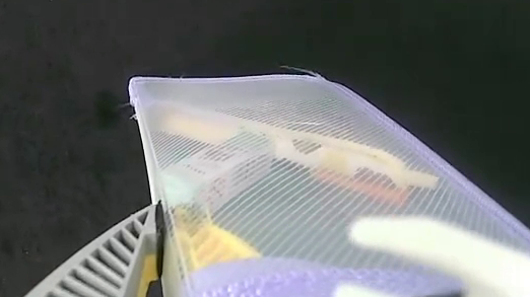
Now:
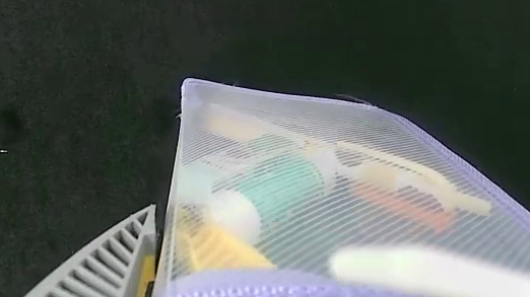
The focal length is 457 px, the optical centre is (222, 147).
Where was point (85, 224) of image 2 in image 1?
[38, 224]
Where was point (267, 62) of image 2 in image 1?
[205, 45]
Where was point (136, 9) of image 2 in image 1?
[68, 4]
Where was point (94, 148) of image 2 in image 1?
[39, 148]
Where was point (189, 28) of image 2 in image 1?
[124, 19]
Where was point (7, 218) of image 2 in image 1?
out of view
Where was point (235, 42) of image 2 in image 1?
[171, 28]
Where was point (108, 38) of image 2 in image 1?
[42, 35]
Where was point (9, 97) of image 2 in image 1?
out of view
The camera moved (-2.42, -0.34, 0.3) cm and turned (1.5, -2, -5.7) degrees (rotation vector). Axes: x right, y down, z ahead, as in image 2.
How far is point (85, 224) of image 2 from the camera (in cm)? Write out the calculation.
Match in image 1: (38, 224)
Lens distortion: small
Without the rotation = (38, 224) rotated by (-1.5, 2, 5.7) degrees = (48, 217)
Disparity in x = 48 − 85 = -37 px
Pixels from centre = 48 − 222 = -174 px
Depth = (focal length × move right − pixels from centre × move ahead) ÷ disparity = (457 × (-2.42) − (-174) × 0.3) ÷ (-37) = (-1105.94 − (-52.2)) ÷ (-37) = -1053.74 ÷ (-37) = 28.5 cm
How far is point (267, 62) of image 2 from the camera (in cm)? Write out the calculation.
Match in image 1: (205, 45)
Lens distortion: small
Without the rotation = (205, 45) rotated by (-1.5, 2, 5.7) degrees = (231, 57)
Disparity in x = 231 − 267 = -36 px
Pixels from centre = 231 − 222 = 9 px
Depth = (focal length × move right − pixels from centre × move ahead) ÷ disparity = (457 × (-2.42) − 9 × 0.3) ÷ (-36) = (-1105.94 − 2.7) ÷ (-36) = -1108.64 ÷ (-36) = 30.8 cm
